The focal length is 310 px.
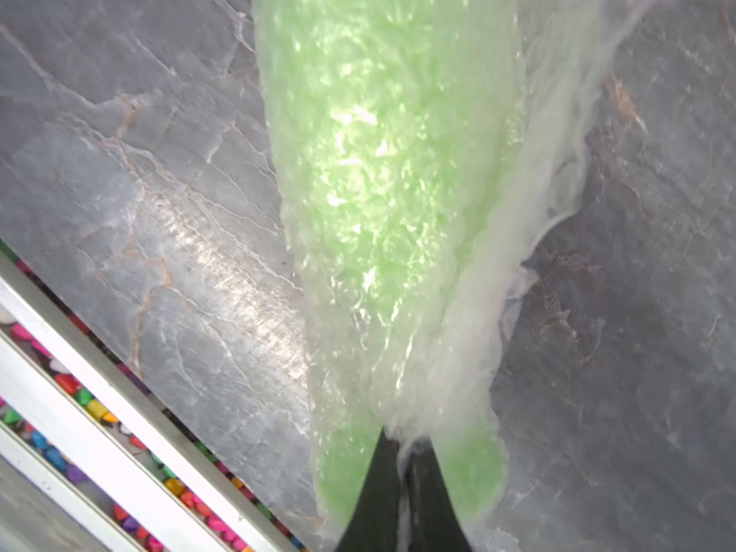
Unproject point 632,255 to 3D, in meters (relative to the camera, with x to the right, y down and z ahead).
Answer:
(0.165, -0.012, 0.177)

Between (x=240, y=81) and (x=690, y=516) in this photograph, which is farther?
(x=690, y=516)

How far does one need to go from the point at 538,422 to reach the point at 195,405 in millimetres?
198

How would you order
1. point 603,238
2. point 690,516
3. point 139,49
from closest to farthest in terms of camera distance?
point 139,49 → point 603,238 → point 690,516

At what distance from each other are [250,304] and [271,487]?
0.318 feet

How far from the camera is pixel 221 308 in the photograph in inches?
6.64

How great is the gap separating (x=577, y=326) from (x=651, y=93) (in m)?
0.137

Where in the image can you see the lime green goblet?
[385,143]

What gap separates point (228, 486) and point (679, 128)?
1.077ft

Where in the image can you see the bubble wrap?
(518, 239)

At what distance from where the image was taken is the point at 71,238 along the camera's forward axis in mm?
162

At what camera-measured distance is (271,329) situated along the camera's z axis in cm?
17.1

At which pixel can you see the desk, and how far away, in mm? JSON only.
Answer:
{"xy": [146, 215], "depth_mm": 162}

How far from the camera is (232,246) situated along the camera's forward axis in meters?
0.165

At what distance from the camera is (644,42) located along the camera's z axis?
162 mm

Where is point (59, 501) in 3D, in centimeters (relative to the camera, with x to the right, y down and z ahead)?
(-15.7, 10.8, 17.9)

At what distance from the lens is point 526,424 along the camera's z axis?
0.185 meters

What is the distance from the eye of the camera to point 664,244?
0.177m

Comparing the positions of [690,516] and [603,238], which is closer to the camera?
[603,238]

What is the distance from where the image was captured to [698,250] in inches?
7.03
